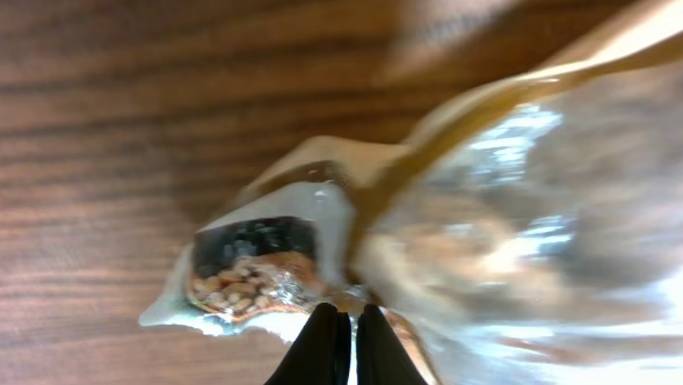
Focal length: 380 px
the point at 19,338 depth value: 119mm
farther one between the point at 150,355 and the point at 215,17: the point at 150,355
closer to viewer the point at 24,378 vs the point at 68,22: the point at 68,22
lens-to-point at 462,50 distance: 72mm
